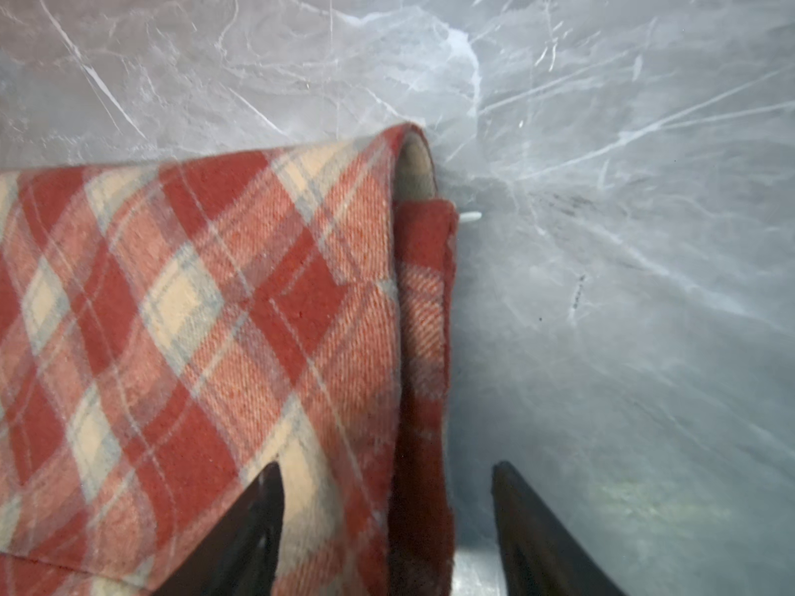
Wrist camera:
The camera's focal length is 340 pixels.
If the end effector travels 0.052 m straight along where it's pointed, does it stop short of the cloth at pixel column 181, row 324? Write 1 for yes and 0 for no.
1
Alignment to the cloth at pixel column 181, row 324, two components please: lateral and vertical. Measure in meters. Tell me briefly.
Just 0.09 m to the left and 0.00 m up.
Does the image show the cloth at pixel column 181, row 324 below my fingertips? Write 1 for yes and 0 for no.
0.
